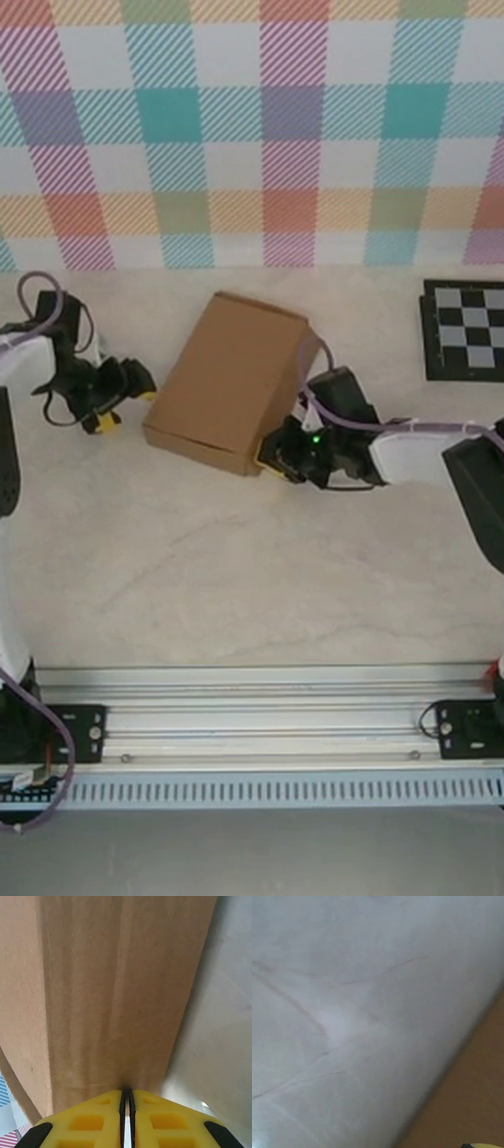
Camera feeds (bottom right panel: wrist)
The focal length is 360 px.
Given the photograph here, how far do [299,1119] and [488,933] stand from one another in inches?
3.37

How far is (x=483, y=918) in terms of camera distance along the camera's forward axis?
12.2 cm

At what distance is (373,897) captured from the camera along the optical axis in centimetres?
9.3

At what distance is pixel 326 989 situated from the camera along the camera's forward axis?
3.67 inches

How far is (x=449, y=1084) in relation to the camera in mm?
133

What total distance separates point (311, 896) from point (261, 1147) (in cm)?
6.8

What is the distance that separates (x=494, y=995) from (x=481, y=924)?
0.098ft

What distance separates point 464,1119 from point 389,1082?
27 mm

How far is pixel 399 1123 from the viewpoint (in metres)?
0.132

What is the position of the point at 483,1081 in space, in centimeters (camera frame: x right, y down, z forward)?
(3.4, 1.9, 12.4)

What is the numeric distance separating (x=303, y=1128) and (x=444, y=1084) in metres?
0.056

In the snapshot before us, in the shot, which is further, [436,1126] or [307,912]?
[436,1126]

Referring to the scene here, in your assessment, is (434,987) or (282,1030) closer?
(282,1030)

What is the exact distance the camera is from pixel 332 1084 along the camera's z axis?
0.106 m

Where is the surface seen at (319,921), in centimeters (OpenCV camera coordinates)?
(-1.4, -2.4, 8.6)

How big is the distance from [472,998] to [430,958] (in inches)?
1.12

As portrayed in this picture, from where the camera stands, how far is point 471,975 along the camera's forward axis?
0.421 ft

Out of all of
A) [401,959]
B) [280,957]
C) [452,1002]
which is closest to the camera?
[280,957]

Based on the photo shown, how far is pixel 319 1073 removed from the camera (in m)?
0.101

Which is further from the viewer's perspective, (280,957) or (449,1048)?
(449,1048)

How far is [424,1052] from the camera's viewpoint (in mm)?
127

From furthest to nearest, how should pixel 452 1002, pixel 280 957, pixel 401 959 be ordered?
pixel 452 1002, pixel 401 959, pixel 280 957

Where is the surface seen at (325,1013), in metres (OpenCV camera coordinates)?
(-0.014, -0.002, 0.096)
